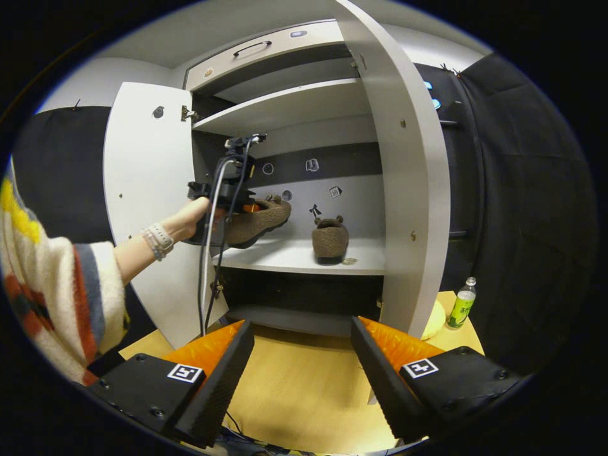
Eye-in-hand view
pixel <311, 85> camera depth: 35.6 cm
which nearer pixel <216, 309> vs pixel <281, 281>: pixel <216, 309>
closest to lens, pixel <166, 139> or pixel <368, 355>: pixel <368, 355>
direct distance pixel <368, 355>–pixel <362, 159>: 62.3 cm
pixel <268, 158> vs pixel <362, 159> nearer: pixel <362, 159>
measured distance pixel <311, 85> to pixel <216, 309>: 72.8 cm
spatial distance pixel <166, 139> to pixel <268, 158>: 38.3 cm
